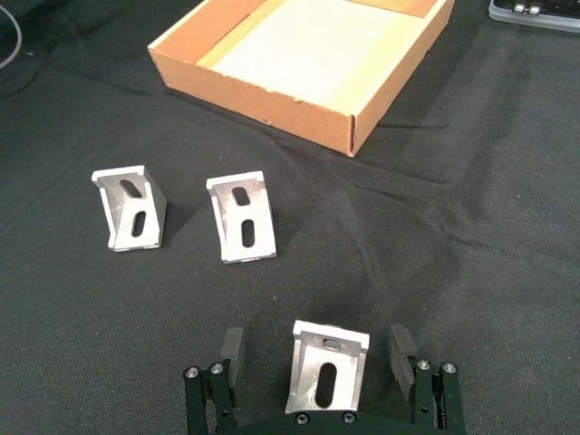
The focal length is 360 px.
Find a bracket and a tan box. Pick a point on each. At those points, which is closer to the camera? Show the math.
Bracket: pixel (133, 201), depth: about 25.5 cm
Tan box: pixel (314, 68), depth: about 32.8 cm
Comparison: 25.5 < 32.8
Answer: bracket
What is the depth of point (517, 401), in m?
0.18
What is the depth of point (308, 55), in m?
0.34
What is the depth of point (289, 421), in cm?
11.1
